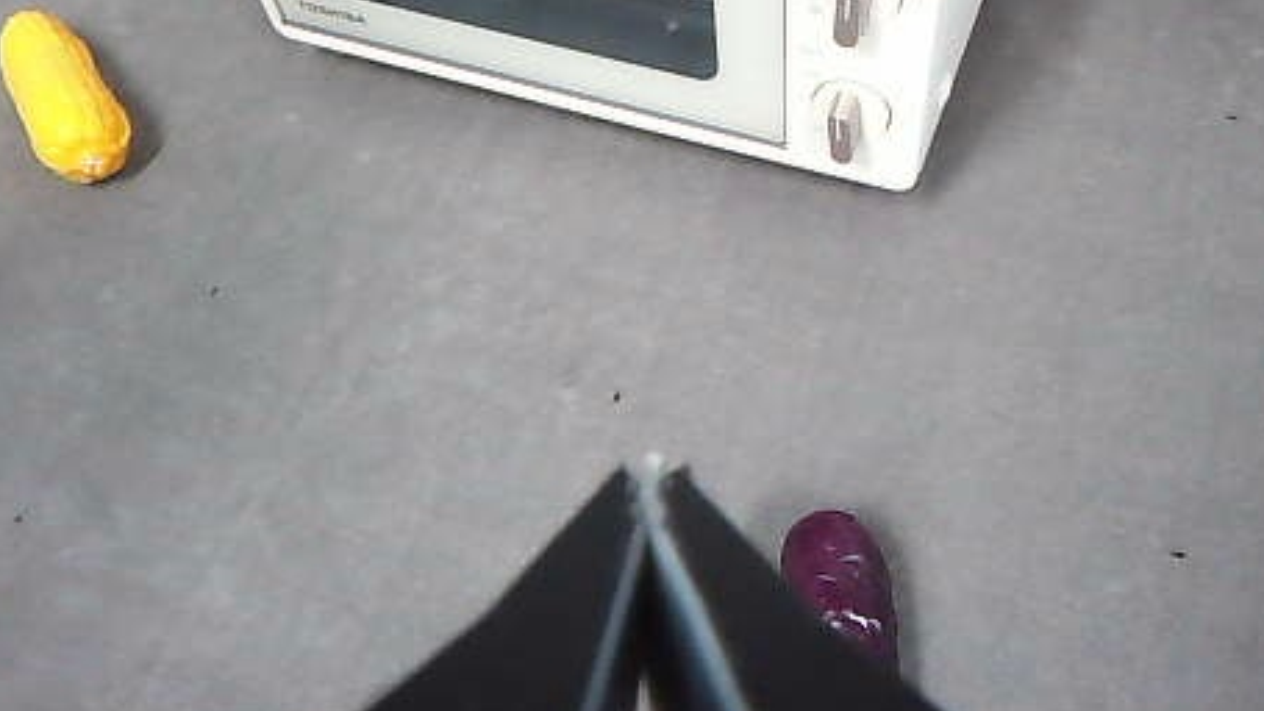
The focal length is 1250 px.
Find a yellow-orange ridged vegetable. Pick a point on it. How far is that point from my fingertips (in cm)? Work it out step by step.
Where the fingertips would meet: pixel (657, 495), depth: about 13.4 cm
Yellow-orange ridged vegetable: pixel (76, 126), depth: about 65.2 cm
Forward = object depth - fingertip depth = 65.2 - 13.4 = 51.8 cm
Right of the fingertips: about -30.1 cm
Down from the fingertips: about -9.2 cm
Distance = sqrt(forward^2 + right^2 + down^2) = sqrt(51.8^2 + (-30.1)^2 + (-9.2)^2) = 60.6 cm
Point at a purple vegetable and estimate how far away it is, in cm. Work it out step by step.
Location: (832, 562)
Edge pixels: (795, 523), (895, 631)
Size in the image = sqrt((895 - 795)^2 + (631 - 523)^2) = 147 px
True size: about 5.6 cm
Depth = focal length * true size / size in the image = 1250 * 5.6 / 147 = 47.6 cm
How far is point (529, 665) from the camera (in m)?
0.09
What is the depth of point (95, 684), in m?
0.52
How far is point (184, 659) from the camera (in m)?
0.52
